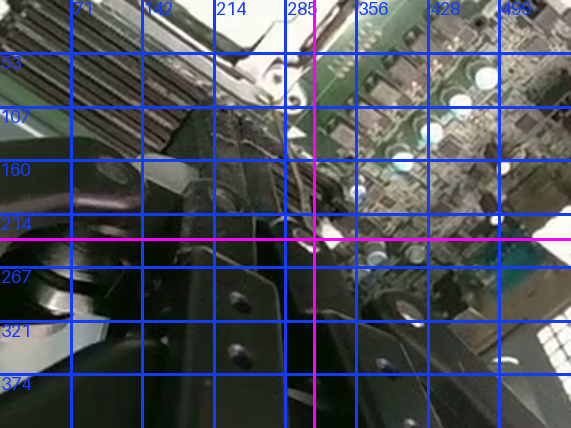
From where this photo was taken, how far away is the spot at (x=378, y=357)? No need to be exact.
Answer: 10 centimeters
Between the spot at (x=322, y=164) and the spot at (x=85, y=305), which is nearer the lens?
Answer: the spot at (x=85, y=305)
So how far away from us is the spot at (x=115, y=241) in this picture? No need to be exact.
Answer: 11 centimeters
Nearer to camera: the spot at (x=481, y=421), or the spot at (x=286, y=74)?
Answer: the spot at (x=481, y=421)
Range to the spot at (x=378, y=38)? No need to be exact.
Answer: 26 centimeters
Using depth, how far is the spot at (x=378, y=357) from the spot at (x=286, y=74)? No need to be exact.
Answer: 18 centimeters
